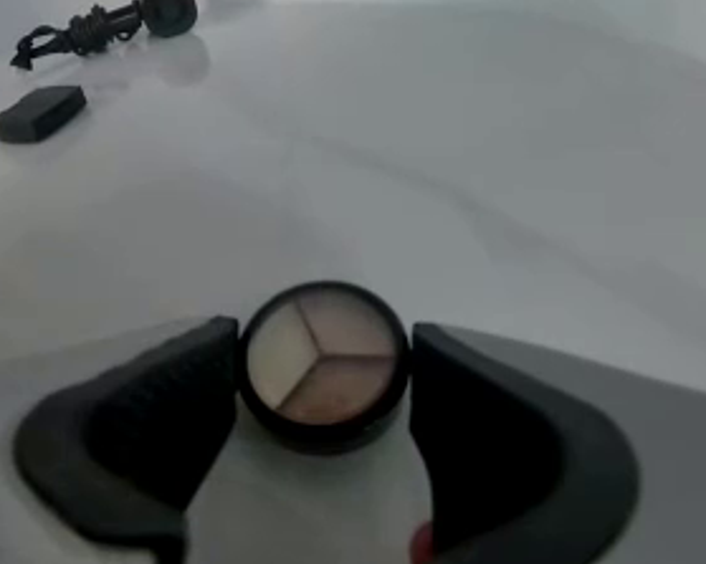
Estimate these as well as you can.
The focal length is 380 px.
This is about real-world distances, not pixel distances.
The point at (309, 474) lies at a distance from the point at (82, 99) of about 32.7 cm.
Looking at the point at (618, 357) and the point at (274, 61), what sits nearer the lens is the point at (618, 357).
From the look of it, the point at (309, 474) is 11.6 cm from the camera.
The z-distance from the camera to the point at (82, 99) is 25.4 cm.
